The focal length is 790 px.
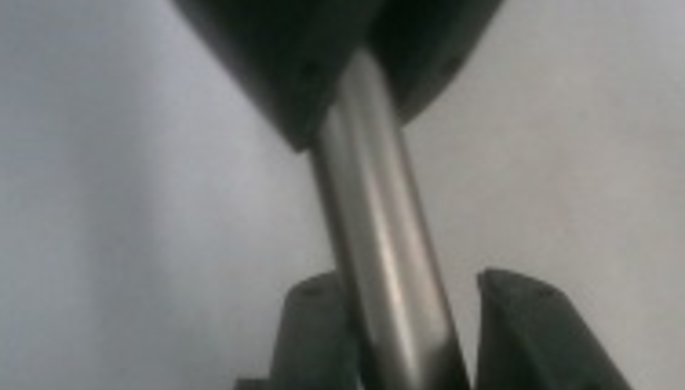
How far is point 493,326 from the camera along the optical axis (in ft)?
0.285

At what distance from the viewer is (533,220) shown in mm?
165

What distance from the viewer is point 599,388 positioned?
7.1 centimetres

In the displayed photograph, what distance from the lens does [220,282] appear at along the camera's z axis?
0.438 ft

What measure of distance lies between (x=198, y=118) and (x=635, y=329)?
0.099m

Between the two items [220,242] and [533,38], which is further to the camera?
[533,38]

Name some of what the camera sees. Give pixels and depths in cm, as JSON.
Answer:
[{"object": "round steel handle", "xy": [380, 187], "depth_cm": 8.9}]

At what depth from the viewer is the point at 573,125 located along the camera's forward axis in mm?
180

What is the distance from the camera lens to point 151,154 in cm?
13.8

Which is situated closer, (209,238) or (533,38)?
(209,238)

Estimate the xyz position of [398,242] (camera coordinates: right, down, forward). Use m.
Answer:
(0.006, 0.005, 0.087)

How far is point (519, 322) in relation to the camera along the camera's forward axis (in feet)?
0.271

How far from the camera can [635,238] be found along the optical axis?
174mm

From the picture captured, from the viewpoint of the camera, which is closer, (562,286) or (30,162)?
(30,162)

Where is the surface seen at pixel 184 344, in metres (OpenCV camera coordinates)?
(-0.026, 0.024, 0.127)

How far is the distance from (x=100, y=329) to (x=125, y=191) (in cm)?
2.4

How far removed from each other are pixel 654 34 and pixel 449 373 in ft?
0.509
